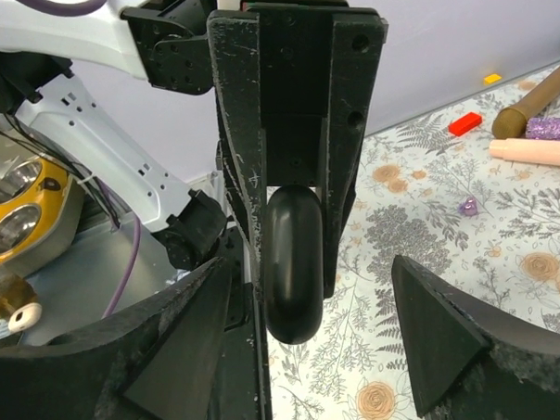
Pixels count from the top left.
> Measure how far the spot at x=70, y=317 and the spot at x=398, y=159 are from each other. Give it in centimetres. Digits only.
61.7
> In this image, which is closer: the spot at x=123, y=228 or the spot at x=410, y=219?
spot at x=410, y=219
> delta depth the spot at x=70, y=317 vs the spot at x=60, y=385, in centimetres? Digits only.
65.0
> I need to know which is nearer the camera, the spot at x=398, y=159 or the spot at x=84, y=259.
spot at x=398, y=159
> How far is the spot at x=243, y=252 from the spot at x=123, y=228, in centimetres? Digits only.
33.7
